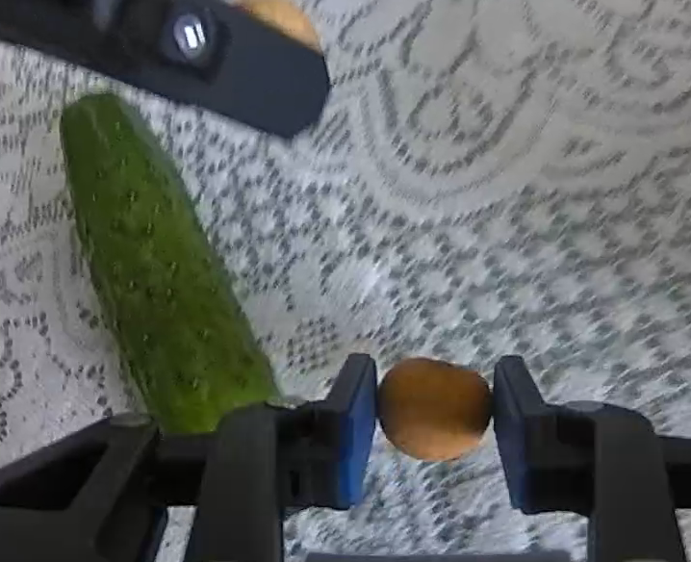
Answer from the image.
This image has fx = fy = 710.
(1) Could you estimate how far the point at (550, 266) is from the camera?
Solution: approximately 8.0 in
(2) In three-dimensional space, how far apart are the point at (66, 120) and the point at (360, 391)?
Solution: approximately 6.8 in
(3) Along the viewing direction, how far away is the point at (66, 120)?
Solution: approximately 9.5 in
